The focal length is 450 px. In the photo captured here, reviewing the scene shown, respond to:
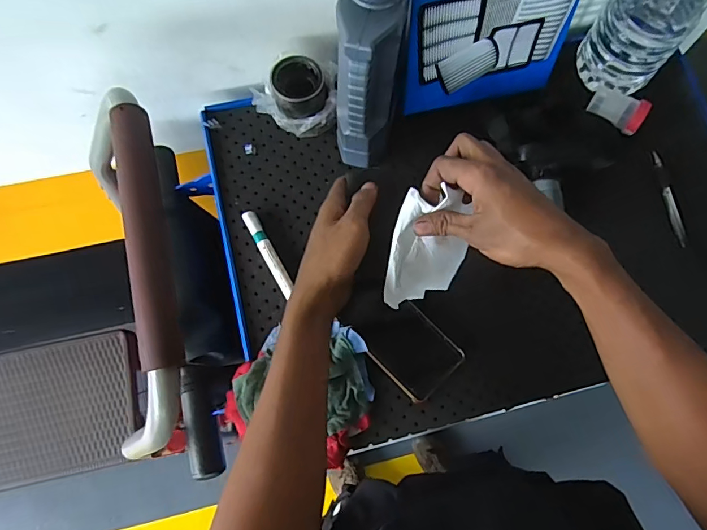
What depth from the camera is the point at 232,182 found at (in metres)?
0.583

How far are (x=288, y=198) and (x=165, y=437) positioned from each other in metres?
0.309

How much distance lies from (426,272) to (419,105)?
247 millimetres

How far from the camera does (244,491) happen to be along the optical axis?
13.02 inches

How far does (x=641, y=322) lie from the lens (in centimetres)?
33.7

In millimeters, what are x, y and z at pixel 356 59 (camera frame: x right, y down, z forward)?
(4, -188, 426)

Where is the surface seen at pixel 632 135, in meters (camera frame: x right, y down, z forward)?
(0.373, -0.172, 0.595)

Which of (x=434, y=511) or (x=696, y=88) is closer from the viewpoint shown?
(x=434, y=511)

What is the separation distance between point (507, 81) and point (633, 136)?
18.5 cm

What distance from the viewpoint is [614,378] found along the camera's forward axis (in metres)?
0.369

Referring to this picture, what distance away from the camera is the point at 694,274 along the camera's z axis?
1.880 feet

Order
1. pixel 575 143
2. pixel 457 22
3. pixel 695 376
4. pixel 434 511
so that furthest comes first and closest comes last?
pixel 575 143 > pixel 457 22 > pixel 434 511 > pixel 695 376

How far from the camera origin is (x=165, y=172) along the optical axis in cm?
62.1

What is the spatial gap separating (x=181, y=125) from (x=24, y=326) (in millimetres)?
1273

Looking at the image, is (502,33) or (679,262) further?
(679,262)

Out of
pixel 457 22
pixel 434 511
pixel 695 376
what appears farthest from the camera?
pixel 457 22

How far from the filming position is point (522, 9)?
1.656 feet

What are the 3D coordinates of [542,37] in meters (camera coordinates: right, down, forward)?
(0.230, -0.274, 0.550)

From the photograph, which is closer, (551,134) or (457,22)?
(457,22)

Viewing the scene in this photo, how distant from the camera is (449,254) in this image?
47.7 centimetres

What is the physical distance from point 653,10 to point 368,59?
0.381 m

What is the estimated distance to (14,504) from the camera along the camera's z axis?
4.763ft

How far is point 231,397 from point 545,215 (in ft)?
1.213
